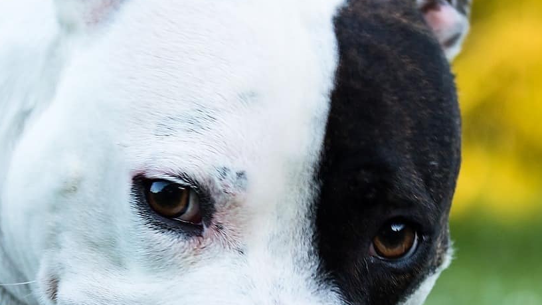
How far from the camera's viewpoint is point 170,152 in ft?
7.22

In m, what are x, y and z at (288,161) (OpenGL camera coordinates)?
(0.03, -0.01, -2.17)

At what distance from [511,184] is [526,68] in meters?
0.85

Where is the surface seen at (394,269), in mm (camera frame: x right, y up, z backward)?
(223, -211, -2330)

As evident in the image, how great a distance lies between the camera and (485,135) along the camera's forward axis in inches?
362

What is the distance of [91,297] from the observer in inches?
89.3

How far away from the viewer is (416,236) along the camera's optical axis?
7.69 ft

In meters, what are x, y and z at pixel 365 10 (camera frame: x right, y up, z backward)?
(0.18, 0.27, -2.48)

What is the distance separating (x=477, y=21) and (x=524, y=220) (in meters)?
1.79

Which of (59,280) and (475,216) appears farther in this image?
(475,216)

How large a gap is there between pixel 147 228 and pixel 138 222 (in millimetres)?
24

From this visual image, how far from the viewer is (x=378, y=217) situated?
7.40 ft

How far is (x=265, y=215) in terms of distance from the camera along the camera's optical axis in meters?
2.19

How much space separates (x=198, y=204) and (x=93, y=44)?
0.43 m

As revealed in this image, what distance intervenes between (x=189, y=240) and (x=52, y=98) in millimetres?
445

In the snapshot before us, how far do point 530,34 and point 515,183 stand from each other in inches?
42.2

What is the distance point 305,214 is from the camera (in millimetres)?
2200

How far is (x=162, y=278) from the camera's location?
221 cm

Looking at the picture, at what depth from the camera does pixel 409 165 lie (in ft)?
7.45

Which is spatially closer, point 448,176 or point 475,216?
point 448,176
